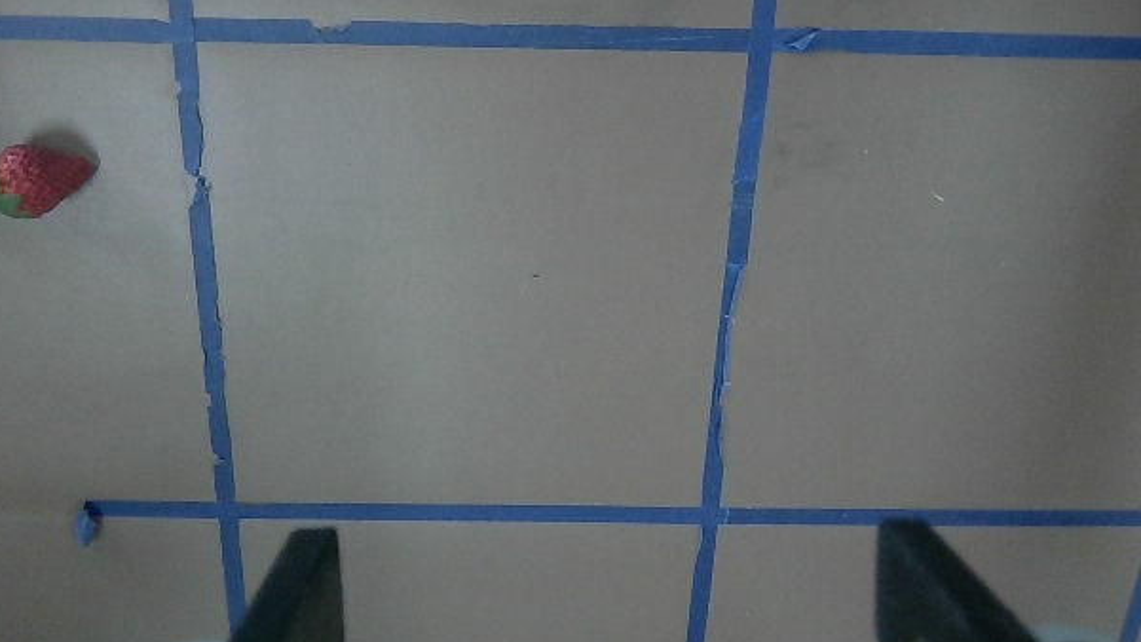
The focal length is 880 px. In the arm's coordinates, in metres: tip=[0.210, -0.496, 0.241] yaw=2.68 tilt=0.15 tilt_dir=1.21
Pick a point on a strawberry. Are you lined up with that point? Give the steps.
Strawberry: pixel (29, 181)
Going straight down, the gripper lands at: (558, 221)
Gap right in the image ~ -0.217 m
Gap up in the image ~ 0.030 m
Image right, in the arm's axes = (cos(yaw), sin(yaw)) = (cos(2.68), sin(2.68)) = (-0.895, 0.445)
Image up, in the arm's axes = (-sin(yaw), cos(yaw)) = (-0.445, -0.895)
Move = gap right * image right + gap up * image up = -0.217 * (-0.895, 0.445) + 0.030 * (-0.445, -0.895) = (0.181, -0.123) m
Target = tip + move = (0.210, -0.496) + (0.181, -0.123) = (0.391, -0.619) m
Distance to move = sqrt(0.181**2 + (-0.123)**2) = 0.219 m
Lined up (within 0.02 m)? 0.219 >= 0.02, so no
